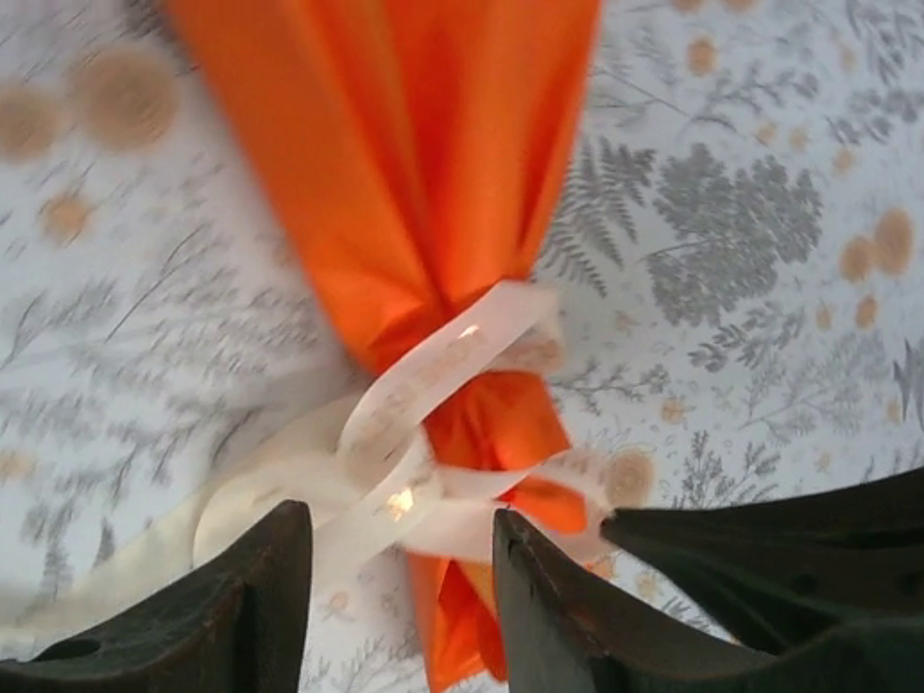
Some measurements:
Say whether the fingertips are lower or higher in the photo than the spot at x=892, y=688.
higher

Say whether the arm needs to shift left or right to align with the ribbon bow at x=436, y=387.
right

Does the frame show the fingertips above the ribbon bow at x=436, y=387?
no

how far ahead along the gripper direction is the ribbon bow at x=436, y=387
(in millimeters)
roughly 116 mm

